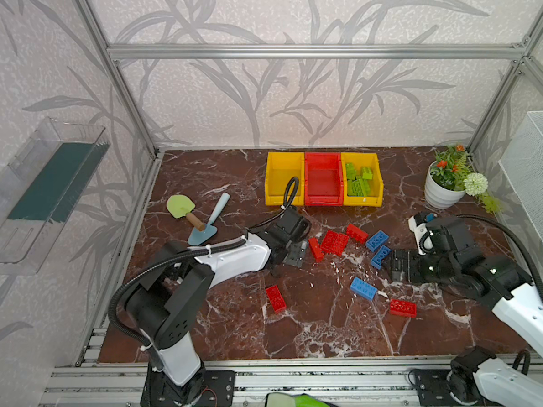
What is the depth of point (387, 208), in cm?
107.1
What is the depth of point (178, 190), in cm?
111.7
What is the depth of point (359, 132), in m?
1.23
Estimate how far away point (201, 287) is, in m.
0.47
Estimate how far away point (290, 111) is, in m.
1.15
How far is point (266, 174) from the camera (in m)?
1.06
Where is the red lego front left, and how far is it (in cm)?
(274, 294), 87.3 cm
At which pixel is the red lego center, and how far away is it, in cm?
(334, 242), 96.8 cm
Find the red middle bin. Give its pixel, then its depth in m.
(323, 173), 1.194 m
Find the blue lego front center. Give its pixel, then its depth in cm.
(363, 288), 88.6 cm
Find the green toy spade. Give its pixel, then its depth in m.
(178, 205), 1.074 m
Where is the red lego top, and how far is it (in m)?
(354, 232), 0.986 m
